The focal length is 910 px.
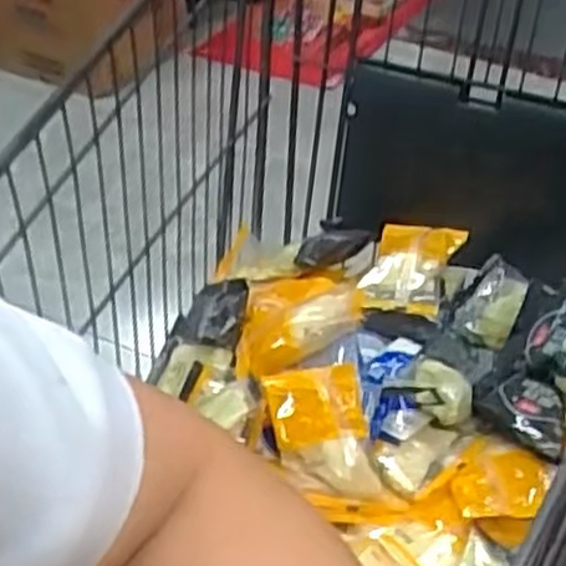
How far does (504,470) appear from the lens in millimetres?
621

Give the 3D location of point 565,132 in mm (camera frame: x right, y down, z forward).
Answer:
(226, -120, 719)

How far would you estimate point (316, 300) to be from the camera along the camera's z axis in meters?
0.687

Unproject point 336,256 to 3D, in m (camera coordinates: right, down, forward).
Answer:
(0.048, -0.023, 0.813)

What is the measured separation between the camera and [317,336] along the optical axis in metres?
0.658

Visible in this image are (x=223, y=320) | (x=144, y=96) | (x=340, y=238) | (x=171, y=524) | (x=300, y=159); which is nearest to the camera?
(x=171, y=524)

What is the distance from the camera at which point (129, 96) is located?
61.7 cm

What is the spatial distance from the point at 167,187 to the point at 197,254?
0.092m

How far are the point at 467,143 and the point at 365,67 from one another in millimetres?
106

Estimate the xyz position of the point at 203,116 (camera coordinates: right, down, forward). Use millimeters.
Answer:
(-58, -124, 712)

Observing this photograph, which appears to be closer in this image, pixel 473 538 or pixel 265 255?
pixel 473 538

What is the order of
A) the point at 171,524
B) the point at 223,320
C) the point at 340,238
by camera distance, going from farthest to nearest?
the point at 340,238 > the point at 223,320 > the point at 171,524

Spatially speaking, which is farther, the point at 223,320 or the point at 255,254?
the point at 255,254

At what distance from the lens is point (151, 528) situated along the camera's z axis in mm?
272

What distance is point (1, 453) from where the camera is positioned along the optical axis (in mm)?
235

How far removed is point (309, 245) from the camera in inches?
31.23

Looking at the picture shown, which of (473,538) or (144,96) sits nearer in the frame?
(473,538)

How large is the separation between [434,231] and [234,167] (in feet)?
0.584

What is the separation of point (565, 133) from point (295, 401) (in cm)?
30.7

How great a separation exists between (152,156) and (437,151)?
0.834 feet

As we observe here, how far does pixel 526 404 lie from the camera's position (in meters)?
0.656

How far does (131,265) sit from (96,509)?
0.419 meters

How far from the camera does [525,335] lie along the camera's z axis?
2.304 feet
